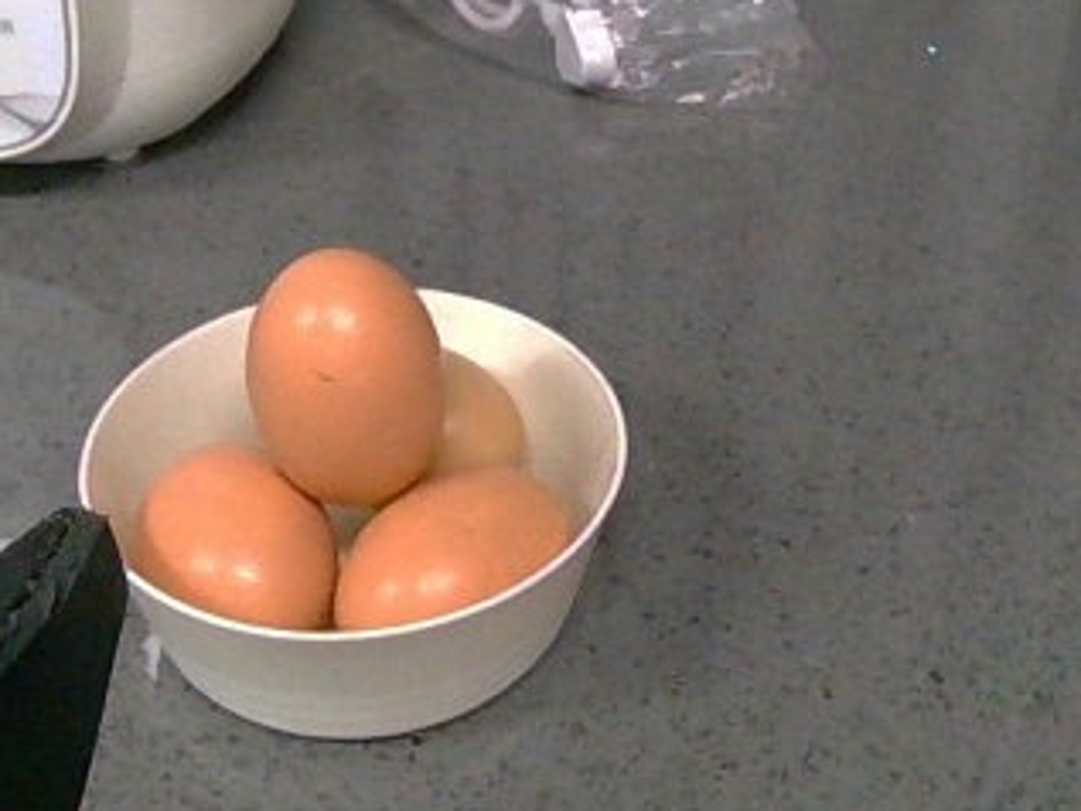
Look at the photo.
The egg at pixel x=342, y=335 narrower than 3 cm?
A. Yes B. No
B
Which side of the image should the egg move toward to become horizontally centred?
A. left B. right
B
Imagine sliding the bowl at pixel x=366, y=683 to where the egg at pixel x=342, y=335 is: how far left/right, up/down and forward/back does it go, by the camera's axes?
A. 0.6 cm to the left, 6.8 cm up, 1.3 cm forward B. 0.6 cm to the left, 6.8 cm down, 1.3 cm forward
A
